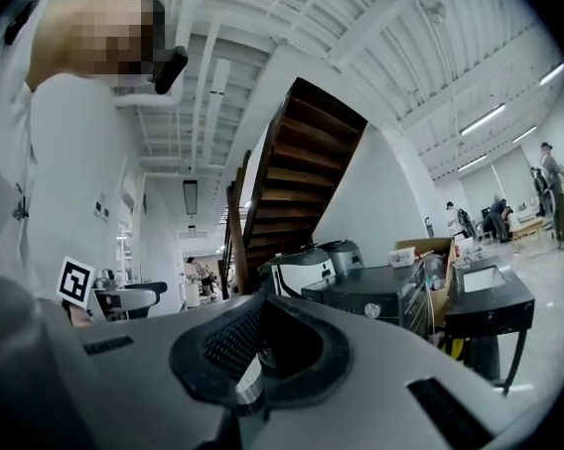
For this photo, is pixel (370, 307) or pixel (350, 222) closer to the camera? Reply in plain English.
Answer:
Of pixel (370, 307) and pixel (350, 222), the shallower in depth is pixel (370, 307).
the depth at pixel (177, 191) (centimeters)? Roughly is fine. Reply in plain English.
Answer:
The image puts pixel (177, 191) at a depth of 232cm.
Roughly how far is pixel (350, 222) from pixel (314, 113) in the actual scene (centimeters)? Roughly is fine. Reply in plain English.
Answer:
Going straight from pixel (350, 222) to pixel (314, 113) covers 145cm.
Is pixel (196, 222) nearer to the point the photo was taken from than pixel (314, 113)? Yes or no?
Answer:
No.
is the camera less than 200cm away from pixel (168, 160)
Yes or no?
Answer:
Yes.
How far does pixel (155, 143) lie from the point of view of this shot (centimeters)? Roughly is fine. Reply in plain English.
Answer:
Measured from the camera, pixel (155, 143) is 126cm away.
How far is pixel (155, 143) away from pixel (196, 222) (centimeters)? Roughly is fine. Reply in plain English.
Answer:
The distance from pixel (155, 143) to pixel (196, 222) is 309cm.
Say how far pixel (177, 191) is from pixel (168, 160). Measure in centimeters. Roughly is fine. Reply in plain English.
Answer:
Straight-line distance, pixel (177, 191) to pixel (168, 160): 120cm.
